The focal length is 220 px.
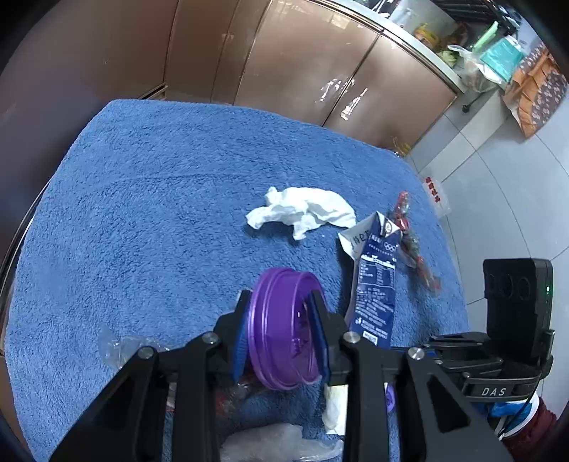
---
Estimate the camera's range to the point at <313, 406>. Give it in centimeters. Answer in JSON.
{"result_cm": 13.5}

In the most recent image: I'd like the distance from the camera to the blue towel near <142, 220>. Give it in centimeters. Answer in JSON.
{"result_cm": 15.8}

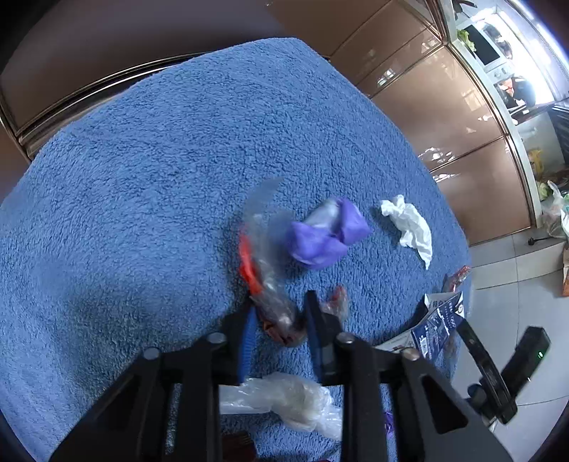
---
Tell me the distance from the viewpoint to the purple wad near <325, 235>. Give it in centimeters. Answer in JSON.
{"result_cm": 12.4}

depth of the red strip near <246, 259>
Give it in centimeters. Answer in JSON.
{"result_cm": 11.9}

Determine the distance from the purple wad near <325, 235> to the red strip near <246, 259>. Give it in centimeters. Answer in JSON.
{"result_cm": 4.7}

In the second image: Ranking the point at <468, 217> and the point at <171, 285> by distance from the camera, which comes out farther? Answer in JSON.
{"result": "point at <468, 217>"}

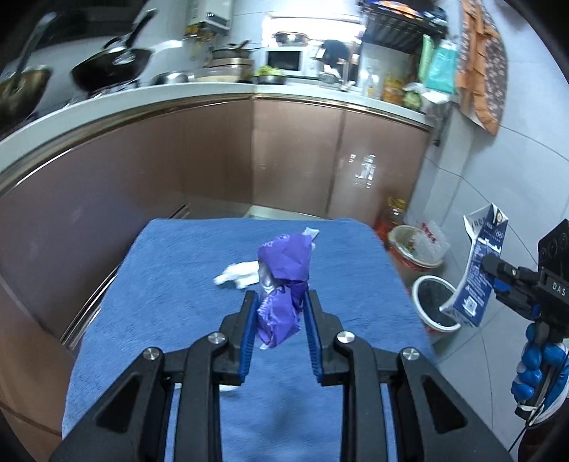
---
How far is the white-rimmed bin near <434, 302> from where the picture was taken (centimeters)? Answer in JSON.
{"result_cm": 72.4}

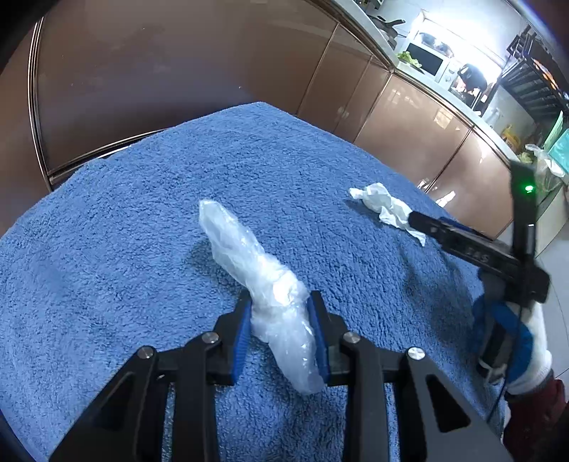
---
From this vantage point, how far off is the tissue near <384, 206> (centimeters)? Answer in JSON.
{"result_cm": 23.1}

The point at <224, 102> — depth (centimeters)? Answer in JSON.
{"result_cm": 33.7}

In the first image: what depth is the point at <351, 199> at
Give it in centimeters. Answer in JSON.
{"result_cm": 26.2}

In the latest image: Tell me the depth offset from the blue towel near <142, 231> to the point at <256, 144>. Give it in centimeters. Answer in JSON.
{"result_cm": 12.7}

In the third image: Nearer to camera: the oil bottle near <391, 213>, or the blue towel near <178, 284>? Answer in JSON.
{"result": "blue towel"}

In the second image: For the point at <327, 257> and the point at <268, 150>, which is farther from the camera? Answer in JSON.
{"result": "point at <268, 150>"}

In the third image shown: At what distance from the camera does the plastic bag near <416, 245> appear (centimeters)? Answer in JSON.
{"result_cm": 87.8}

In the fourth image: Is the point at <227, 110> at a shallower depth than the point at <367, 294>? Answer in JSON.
{"result": false}

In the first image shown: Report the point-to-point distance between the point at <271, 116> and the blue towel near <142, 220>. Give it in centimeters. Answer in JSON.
{"result_cm": 23.5}

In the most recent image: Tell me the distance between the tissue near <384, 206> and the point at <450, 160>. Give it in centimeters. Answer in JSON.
{"result_cm": 89.4}

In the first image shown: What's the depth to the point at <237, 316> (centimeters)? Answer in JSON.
{"result_cm": 9.2}

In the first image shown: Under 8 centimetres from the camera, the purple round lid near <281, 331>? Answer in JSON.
{"result": false}

